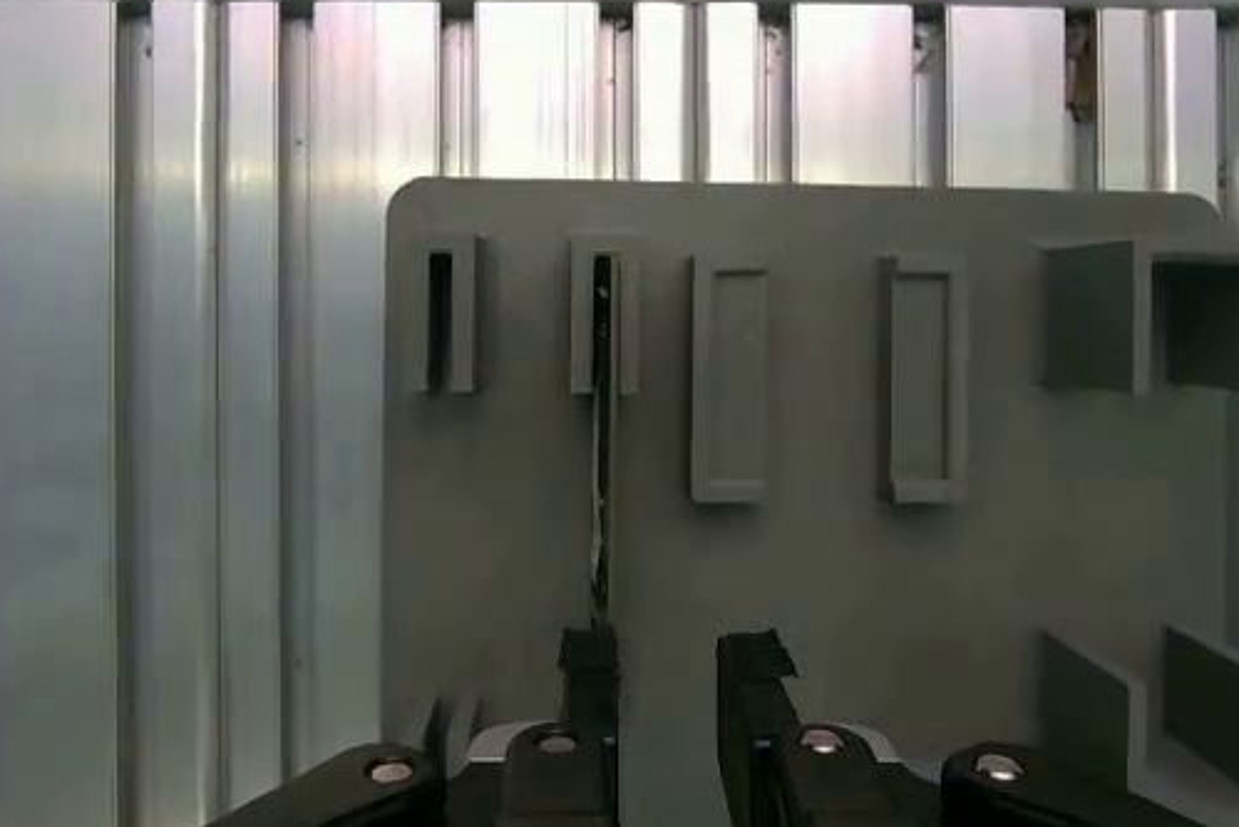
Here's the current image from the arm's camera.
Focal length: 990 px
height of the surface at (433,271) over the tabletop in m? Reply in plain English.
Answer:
Measured up from the tabletop, the surface at (433,271) is at 0.022 m.
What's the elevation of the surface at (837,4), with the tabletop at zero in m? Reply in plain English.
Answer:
Measured up from the tabletop, the surface at (837,4) is at 0.000 m.
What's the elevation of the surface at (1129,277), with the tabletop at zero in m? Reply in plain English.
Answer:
Measured up from the tabletop, the surface at (1129,277) is at 0.044 m.
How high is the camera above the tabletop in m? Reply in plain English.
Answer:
The lens's height over the tabletop is 0.245 m.
